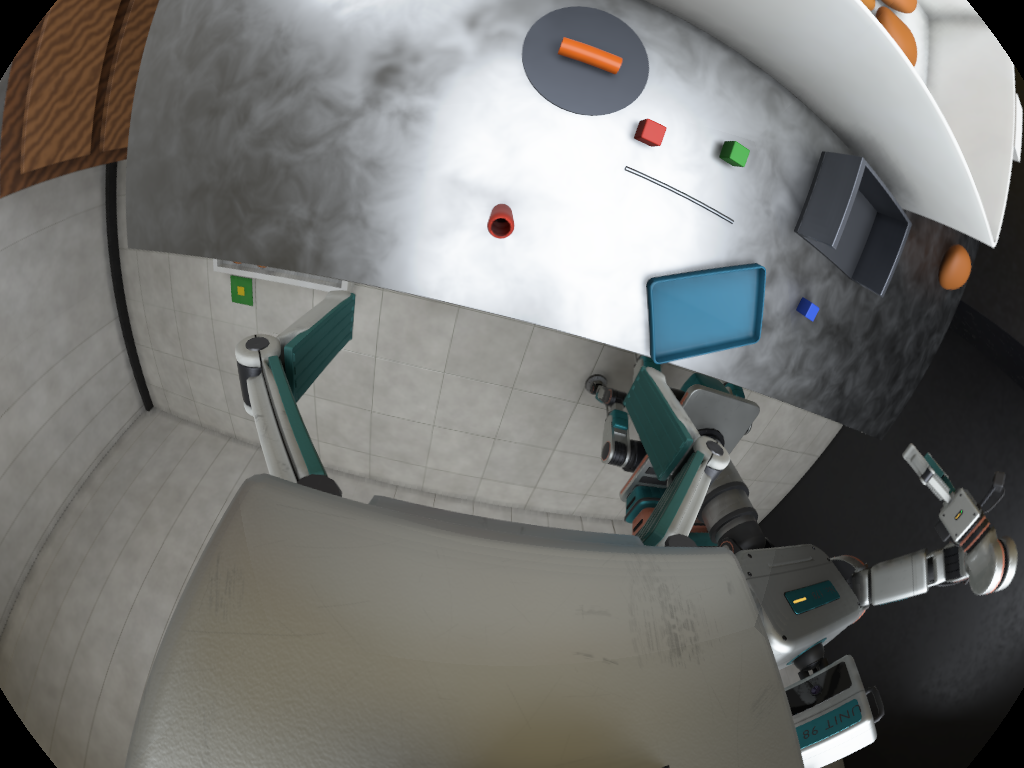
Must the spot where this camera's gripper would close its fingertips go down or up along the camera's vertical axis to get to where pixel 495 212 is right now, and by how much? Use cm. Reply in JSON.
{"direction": "up", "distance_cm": 13.6}

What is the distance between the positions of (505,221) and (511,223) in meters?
0.103

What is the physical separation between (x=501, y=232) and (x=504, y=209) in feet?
0.076

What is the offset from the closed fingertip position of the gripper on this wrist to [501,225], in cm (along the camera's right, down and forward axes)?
(-0.5, -15.2, 18.6)

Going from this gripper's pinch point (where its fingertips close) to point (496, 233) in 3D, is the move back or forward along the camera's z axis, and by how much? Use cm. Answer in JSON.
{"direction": "forward", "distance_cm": 13.7}

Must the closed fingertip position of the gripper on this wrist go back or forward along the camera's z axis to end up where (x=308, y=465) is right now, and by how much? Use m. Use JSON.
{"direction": "back", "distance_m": 0.100}

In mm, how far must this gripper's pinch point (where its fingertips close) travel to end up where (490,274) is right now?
266

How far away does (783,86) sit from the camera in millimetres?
249

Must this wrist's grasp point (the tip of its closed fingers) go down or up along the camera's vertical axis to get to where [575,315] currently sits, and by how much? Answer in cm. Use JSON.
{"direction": "up", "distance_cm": 7.0}

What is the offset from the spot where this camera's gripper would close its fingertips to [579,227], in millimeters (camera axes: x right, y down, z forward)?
(84, -163, 209)

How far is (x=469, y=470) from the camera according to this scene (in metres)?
1.809

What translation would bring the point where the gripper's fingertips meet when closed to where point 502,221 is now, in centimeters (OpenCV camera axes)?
(-0.4, -16.5, 20.2)

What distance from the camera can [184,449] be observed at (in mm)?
1468

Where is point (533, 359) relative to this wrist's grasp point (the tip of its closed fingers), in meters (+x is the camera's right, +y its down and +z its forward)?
(0.094, -0.083, 1.282)

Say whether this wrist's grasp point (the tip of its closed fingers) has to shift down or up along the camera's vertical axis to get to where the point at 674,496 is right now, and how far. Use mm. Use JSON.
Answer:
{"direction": "down", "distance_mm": 51}

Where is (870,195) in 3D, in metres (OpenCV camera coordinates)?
(0.537, -0.282, 0.287)

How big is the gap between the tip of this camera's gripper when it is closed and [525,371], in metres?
1.315

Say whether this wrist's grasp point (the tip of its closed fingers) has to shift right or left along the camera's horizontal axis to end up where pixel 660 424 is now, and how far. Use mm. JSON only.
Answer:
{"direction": "right", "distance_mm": 72}

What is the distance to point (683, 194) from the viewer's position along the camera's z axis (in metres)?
0.348

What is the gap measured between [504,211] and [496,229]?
0.032m
